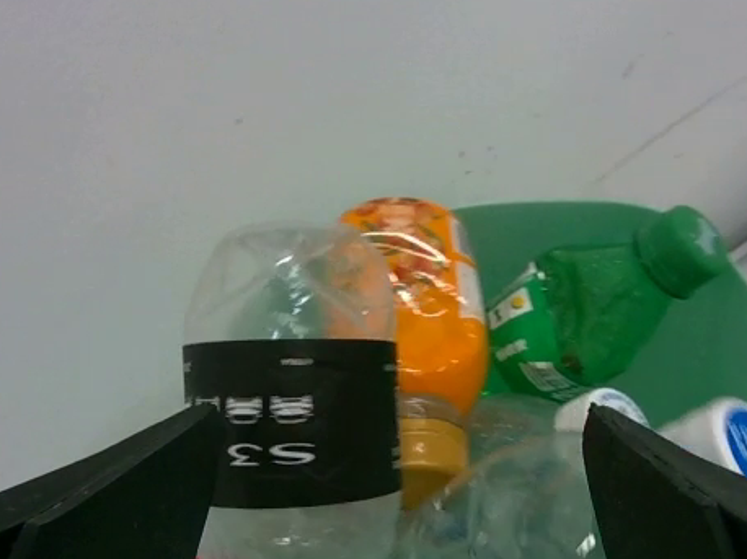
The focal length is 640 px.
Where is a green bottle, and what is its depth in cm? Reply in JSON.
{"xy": [570, 325], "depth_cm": 25.3}
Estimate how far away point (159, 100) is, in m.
0.27
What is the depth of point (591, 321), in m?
0.25
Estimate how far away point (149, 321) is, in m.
0.33
